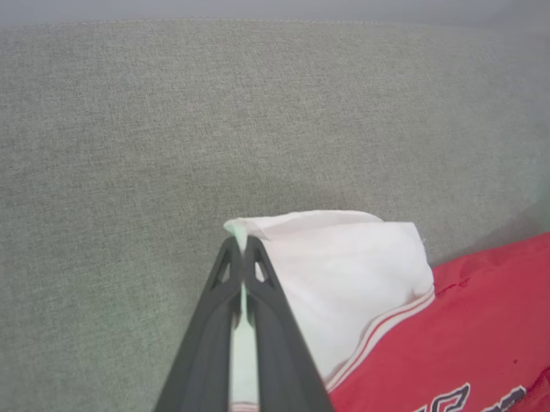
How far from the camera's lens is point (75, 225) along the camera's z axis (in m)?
0.158

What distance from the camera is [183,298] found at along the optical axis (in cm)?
17.5

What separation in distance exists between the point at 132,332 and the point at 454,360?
25.1 cm

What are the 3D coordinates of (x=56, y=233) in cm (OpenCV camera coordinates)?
(-13.1, 1.7, 15.4)

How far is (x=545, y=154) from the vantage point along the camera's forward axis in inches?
13.76

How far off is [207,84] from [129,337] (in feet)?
0.585

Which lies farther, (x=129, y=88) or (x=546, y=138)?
(x=546, y=138)

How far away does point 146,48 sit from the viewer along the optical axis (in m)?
0.190

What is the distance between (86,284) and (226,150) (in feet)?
0.405

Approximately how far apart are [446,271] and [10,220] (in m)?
0.319

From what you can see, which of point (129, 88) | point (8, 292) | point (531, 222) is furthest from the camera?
point (531, 222)

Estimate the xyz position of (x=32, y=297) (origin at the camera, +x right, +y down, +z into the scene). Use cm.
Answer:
(-14.0, 5.3, 14.6)

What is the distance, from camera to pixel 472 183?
0.283m

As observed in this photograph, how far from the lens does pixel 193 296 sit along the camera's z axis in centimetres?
17.7

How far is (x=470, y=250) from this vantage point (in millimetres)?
268

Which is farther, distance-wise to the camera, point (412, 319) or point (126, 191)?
point (412, 319)

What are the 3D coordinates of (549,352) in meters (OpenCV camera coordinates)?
(0.272, 0.146, 0.291)

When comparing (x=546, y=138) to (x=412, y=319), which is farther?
(x=546, y=138)

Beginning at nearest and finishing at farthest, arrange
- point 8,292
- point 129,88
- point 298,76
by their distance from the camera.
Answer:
1. point 8,292
2. point 129,88
3. point 298,76

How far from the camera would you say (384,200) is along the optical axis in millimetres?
239

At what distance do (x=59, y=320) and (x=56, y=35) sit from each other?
18.8cm

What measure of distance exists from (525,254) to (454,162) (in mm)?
115

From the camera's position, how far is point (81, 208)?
16.0 cm
